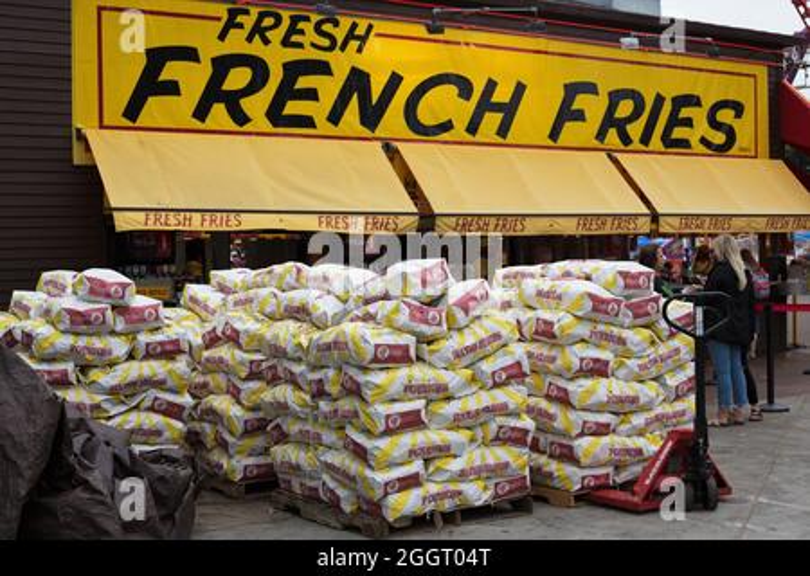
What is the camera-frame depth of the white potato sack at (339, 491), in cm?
713.1
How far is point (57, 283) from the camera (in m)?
8.984
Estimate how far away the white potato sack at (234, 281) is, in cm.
983.6
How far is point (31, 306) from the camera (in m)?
8.711
